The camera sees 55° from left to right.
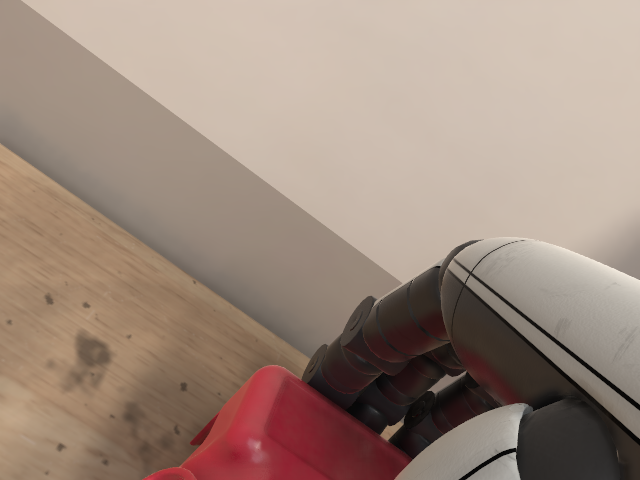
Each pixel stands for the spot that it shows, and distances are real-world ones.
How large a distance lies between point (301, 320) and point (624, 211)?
0.202 metres

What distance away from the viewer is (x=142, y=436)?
28.0 cm

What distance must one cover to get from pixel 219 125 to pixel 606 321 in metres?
0.273

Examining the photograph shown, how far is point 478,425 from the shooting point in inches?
4.15

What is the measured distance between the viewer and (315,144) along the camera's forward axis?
0.338m

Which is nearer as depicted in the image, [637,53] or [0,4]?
[637,53]

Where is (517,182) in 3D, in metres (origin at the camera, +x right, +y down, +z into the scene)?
(0.105, -0.031, 0.326)

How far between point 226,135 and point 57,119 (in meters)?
0.105

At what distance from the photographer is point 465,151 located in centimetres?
32.3

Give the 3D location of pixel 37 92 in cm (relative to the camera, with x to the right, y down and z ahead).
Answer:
(-16.5, -8.6, 35.6)

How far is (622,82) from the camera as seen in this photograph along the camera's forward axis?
29.1 centimetres

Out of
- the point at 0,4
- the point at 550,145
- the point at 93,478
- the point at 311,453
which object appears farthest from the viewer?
the point at 0,4

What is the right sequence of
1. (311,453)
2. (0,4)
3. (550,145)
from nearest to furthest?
(311,453) < (550,145) < (0,4)

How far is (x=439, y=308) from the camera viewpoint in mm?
179

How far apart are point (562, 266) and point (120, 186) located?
30.7 cm

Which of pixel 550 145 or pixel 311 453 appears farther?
pixel 550 145

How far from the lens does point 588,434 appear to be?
0.307 feet

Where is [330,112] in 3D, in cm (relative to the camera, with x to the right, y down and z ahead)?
(0.6, -6.8, 32.7)

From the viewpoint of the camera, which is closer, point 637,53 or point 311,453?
point 311,453

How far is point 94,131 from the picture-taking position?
0.362 meters

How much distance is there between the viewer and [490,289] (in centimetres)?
13.9

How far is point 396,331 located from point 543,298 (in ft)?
0.274

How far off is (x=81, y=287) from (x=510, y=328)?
25.1 cm
